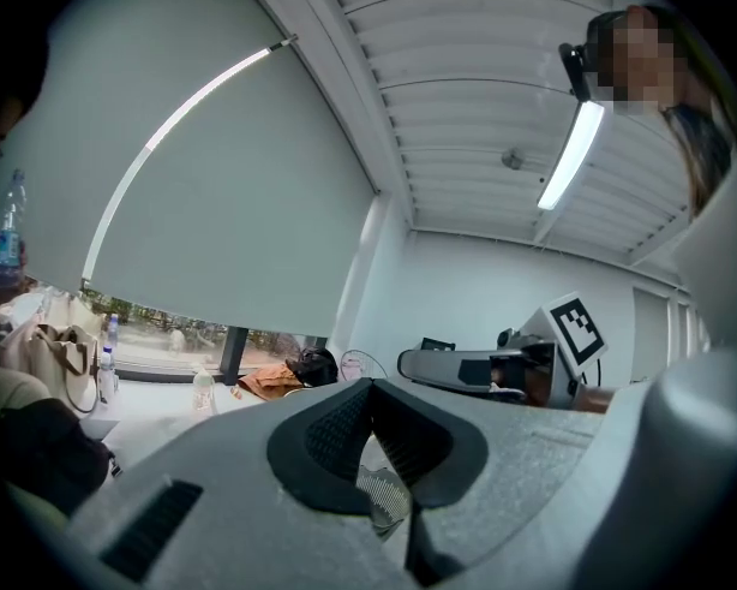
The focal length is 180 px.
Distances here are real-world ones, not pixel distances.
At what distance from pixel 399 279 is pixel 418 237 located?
806 mm

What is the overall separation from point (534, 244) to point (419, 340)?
2.301 meters

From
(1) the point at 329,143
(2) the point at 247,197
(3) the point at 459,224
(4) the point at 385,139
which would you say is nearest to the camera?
(2) the point at 247,197

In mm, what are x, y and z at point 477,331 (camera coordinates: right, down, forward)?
(1480, 500, 2236)

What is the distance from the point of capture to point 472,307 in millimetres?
2335

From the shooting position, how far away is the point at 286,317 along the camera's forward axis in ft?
4.055

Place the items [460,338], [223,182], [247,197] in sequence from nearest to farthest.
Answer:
[223,182] < [247,197] < [460,338]

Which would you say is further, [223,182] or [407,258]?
[407,258]

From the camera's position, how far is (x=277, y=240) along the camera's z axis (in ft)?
3.451

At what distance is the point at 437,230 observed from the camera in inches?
106.41

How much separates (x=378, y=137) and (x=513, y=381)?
2.014 meters

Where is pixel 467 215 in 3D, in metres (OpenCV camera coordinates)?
(1.518, -1.212, 2.431)

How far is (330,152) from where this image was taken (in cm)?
125.0

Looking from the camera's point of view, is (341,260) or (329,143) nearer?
(329,143)

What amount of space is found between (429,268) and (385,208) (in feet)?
3.846

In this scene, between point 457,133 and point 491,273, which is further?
point 491,273

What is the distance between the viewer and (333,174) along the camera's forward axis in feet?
4.426

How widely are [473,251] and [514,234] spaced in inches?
28.08

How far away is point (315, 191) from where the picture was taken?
122.5cm

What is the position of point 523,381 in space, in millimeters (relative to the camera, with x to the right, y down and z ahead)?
(137, 78, 122)

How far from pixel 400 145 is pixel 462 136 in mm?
684

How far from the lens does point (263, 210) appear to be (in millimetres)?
909

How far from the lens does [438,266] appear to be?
2.648 metres
